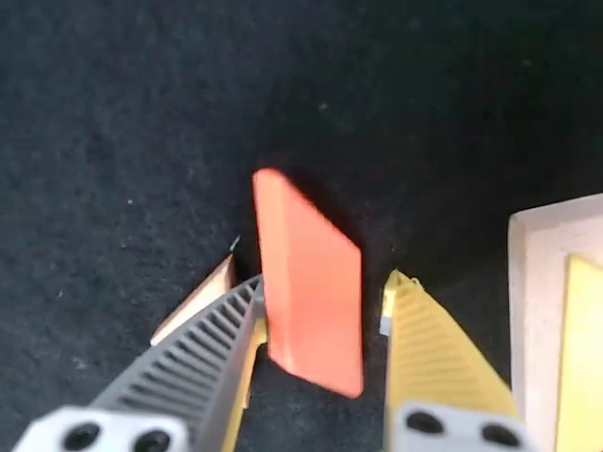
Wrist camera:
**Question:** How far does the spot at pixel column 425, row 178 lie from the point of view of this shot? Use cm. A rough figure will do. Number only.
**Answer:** 10

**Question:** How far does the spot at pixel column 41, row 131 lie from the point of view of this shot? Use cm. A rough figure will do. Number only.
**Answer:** 9

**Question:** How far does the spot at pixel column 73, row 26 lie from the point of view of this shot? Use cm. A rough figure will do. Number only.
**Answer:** 8

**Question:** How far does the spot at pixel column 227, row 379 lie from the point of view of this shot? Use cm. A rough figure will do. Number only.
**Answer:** 9

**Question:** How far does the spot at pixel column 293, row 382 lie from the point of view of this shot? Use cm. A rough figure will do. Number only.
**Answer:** 13

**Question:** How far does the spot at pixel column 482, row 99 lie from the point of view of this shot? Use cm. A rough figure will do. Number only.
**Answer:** 9

